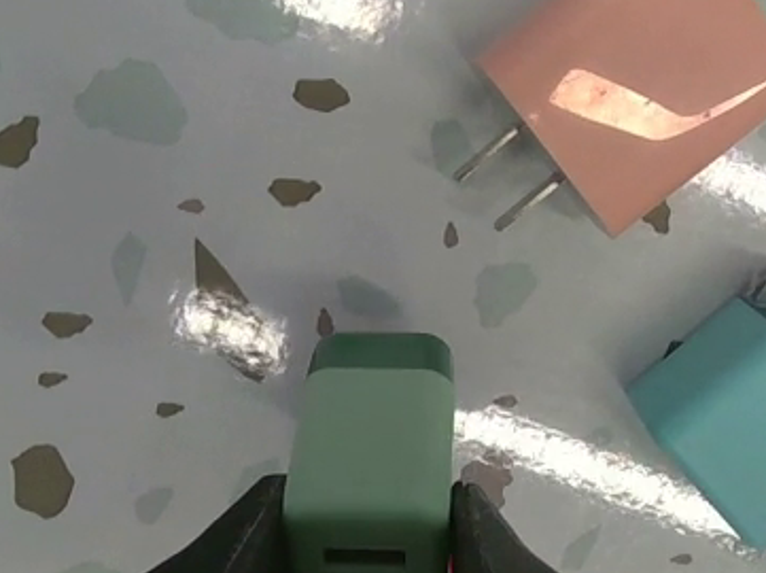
Of the dark green charger seen at <372, 446> or the salmon-pink charger seen at <641, 64>, which would a left-moving sweep hit last?
(A) the dark green charger (B) the salmon-pink charger
(A) the dark green charger
The teal charger seen at <754, 436> lands on which side, left or right, if the image is flipped side-to-side?
(A) left (B) right
(A) left
In photo terms, if a rope tied to the salmon-pink charger seen at <641, 64> is pulled leftwards, does the salmon-pink charger seen at <641, 64> move toward the centre or away from the centre?
(A) toward the centre (B) away from the centre
(A) toward the centre
Suppose the robot picks up the teal charger seen at <754, 436>, then the dark green charger seen at <372, 446>. Which way does its hand move between the picks, left or right?
(A) left (B) right
(A) left
If the gripper ignored the item closer to the image's top edge, which of the teal charger seen at <754, 436> or the salmon-pink charger seen at <641, 64> would it pick?
(A) the salmon-pink charger (B) the teal charger
(B) the teal charger
